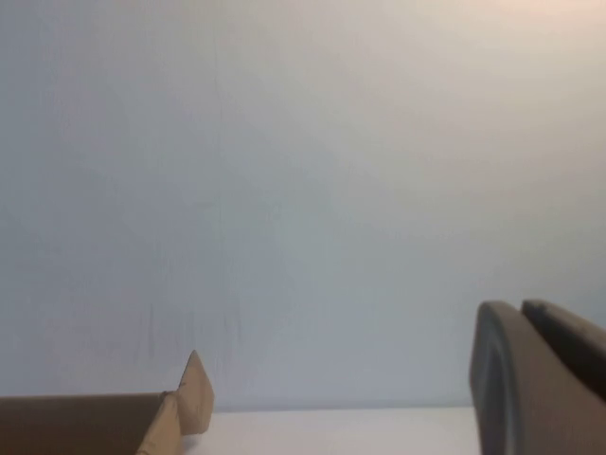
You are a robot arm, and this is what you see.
(1) How far is the spot at pixel (578, 154) from me, looking through this camera? (in mm)
Solution: 734
(2) Report the depth value at the spot at pixel (42, 345). (in mm)
Solution: 759
(3) What's the depth of the spot at pixel (109, 264) in this frame? (in mm)
Solution: 744
(4) please estimate depth for the spot at pixel (456, 400)
(in mm)
Solution: 774
(5) Could you estimate how far the spot at pixel (346, 167) is from the camera? (in mm)
Solution: 729
(6) Could you estimate how far the spot at pixel (562, 249) is from the camera? (in mm)
Solution: 751
